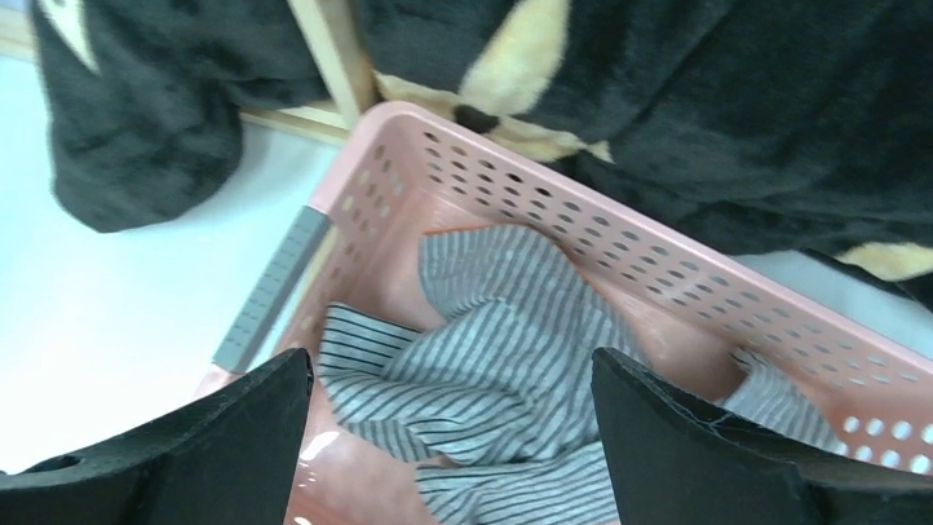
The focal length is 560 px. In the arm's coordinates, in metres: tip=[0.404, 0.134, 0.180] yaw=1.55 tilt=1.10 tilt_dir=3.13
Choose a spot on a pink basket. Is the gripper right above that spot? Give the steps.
Pink basket: at (421, 177)
Spot straight below the gripper: (457, 384)
Offset right in the picture ≈ -0.021 m
Offset up in the picture ≈ 0.117 m
Picture right, in the arm's axes = (cos(yaw), sin(yaw)) = (cos(1.55), sin(1.55)) = (0.021, 1.000)
Picture up, in the arm's axes = (-sin(yaw), cos(yaw)) = (-1.000, 0.021)
Move = offset right * picture right + offset up * picture up = -0.021 * (0.021, 1.000) + 0.117 * (-1.000, 0.021) = (-0.117, -0.019) m
Goal = tip + move = (0.404, 0.134) + (-0.117, -0.019) = (0.287, 0.115) m
Length of the move = sqrt((-0.117)^2 + (-0.019)^2) = 0.119 m
Lined up (within 0.02 m)? 0.119 >= 0.02, so no
